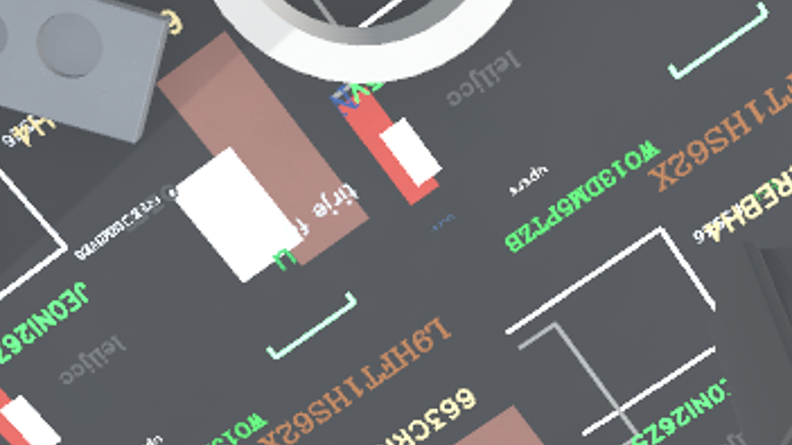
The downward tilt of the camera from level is 72 degrees.
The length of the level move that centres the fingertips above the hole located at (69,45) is 3.3 inches.
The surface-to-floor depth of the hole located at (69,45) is 0.2 inches.
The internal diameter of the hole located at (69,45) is 0.8 inches.
